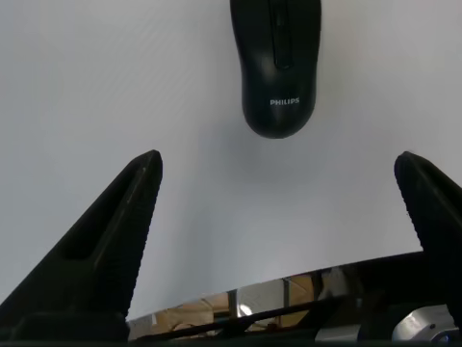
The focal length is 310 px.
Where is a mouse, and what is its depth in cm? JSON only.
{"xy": [275, 24], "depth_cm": 19.1}
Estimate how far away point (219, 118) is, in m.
0.244
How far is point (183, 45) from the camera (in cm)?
21.9
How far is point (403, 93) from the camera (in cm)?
25.1
